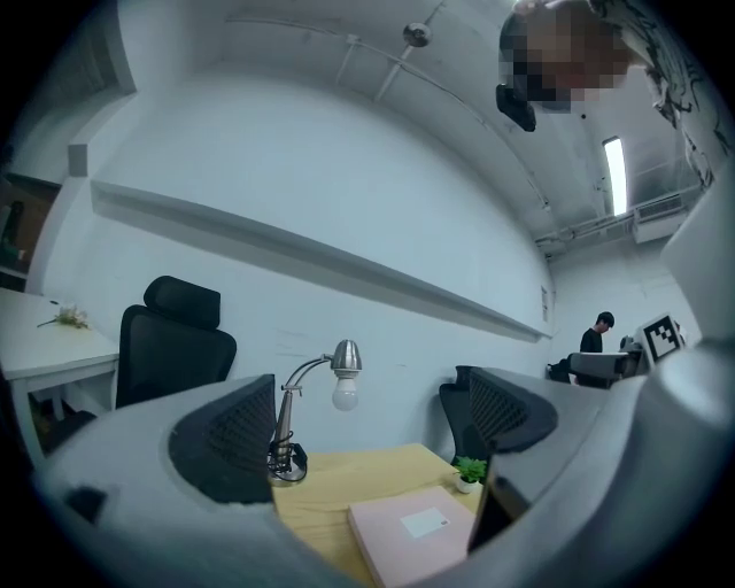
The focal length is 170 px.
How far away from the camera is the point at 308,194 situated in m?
0.733

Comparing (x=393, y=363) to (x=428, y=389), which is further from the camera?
(x=428, y=389)

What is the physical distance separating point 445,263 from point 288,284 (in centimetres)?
91.8

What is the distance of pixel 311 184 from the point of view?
747mm

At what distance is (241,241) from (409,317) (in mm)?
1009

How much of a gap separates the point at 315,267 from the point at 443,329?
94.4 cm

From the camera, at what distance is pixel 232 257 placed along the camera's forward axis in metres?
0.678

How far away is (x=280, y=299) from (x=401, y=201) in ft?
2.849

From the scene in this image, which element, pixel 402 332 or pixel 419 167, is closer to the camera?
pixel 402 332

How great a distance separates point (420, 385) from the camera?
1.018 meters

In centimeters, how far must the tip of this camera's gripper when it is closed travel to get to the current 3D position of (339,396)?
21.0

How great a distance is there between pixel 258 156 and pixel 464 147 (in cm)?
191.9

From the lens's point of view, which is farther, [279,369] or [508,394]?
[279,369]

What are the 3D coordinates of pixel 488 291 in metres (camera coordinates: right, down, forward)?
(0.951, -0.001, 1.251)

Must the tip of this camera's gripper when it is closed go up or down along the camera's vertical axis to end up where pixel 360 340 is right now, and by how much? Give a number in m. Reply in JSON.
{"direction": "down", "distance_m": 0.208}

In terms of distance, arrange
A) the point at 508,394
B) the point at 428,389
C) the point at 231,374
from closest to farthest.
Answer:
the point at 508,394, the point at 231,374, the point at 428,389

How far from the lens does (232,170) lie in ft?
1.914

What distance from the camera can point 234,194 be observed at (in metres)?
0.583

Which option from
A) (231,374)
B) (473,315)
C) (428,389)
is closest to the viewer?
(231,374)

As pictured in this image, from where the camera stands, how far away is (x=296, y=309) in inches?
30.78

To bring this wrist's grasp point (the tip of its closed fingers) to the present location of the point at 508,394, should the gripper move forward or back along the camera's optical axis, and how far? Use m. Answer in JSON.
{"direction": "back", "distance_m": 0.045}

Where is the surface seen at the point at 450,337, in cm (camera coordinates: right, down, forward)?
(58.3, 33.7, 118.7)

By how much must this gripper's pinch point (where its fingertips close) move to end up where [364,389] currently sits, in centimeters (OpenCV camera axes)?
(-4.4, 48.1, 75.2)

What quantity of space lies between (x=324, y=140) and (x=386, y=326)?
1.163 metres

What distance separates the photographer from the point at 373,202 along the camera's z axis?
88.5cm

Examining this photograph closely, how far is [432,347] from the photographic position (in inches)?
43.22

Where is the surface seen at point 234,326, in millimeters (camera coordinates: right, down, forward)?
(-607, 158, 648)
